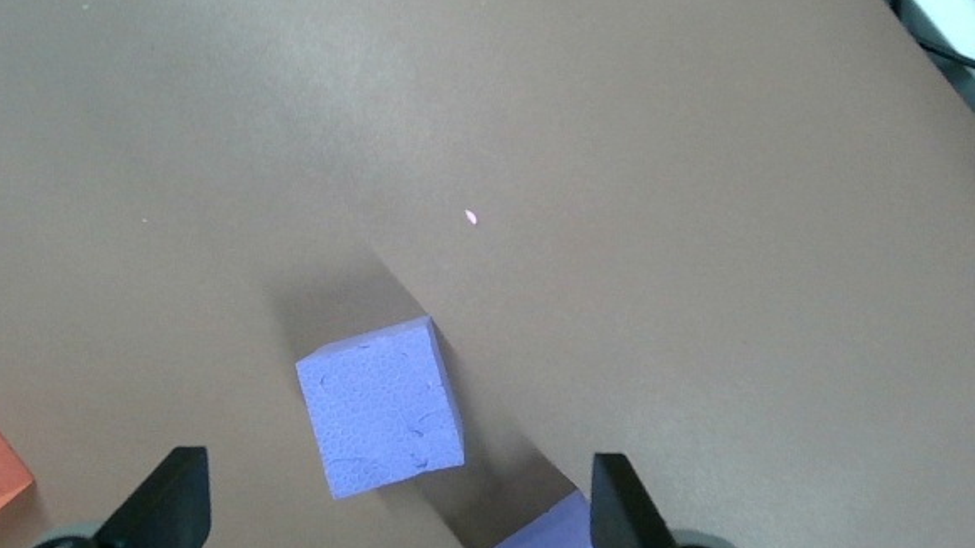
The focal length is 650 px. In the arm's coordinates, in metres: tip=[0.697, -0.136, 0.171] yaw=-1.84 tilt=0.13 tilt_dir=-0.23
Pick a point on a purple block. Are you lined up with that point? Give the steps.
Purple block: at (375, 387)
Where the gripper would land: (420, 398)
Offset right in the image ≈ -0.019 m
Offset up in the image ≈ 0.005 m
Image right, in the arm's axes = (cos(yaw), sin(yaw)) = (cos(-1.84), sin(-1.84)) = (-0.266, -0.964)
Image up, in the arm's axes = (-sin(yaw), cos(yaw)) = (0.964, -0.266)
Move = offset right * image right + offset up * image up = -0.019 * (-0.266, -0.964) + 0.005 * (0.964, -0.266) = (0.010, 0.017) m
Target = tip + move = (0.697, -0.136) + (0.010, 0.017) = (0.707, -0.119) m
Length of the move = sqrt(0.010^2 + 0.017^2) = 0.01972 m
Lined up (within 0.02 m)? 0.01972 < 0.02, so yes
